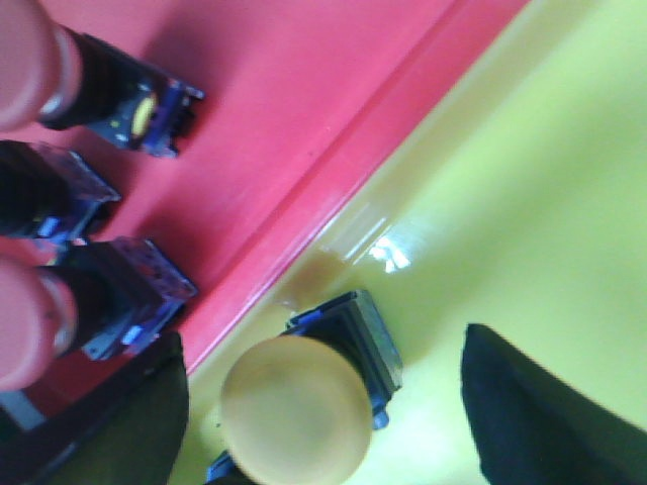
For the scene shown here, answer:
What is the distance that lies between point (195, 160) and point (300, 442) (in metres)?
0.124

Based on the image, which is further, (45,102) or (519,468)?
(45,102)

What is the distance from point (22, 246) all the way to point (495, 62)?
0.209 m

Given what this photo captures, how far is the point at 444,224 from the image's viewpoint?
18.2 cm

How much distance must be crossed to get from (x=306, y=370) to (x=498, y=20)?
0.113 meters

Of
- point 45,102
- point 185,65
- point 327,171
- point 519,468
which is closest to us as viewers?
point 519,468

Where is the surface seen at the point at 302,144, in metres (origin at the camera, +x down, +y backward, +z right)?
(-0.033, -0.192, -0.007)

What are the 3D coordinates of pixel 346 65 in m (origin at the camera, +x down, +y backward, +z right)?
(-0.062, -0.186, 0.010)

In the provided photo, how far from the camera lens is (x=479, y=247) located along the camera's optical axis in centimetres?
17.9

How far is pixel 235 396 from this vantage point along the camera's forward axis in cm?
12.3

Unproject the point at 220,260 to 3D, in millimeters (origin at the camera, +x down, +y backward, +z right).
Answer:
(12, -203, -40)

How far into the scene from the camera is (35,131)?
0.728ft

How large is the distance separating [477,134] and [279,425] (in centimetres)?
11.9

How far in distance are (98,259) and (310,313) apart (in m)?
0.076

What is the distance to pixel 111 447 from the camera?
0.077 meters

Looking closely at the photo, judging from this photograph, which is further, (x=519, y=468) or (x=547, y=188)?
(x=547, y=188)

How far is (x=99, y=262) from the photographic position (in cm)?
17.3

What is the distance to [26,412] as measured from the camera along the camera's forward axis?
17.8 cm

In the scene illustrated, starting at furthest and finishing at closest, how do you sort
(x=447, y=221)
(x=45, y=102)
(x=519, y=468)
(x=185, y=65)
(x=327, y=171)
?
(x=185, y=65)
(x=447, y=221)
(x=327, y=171)
(x=45, y=102)
(x=519, y=468)

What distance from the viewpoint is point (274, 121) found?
194 millimetres

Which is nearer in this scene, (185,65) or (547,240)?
(547,240)

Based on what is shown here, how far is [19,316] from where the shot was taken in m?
0.134
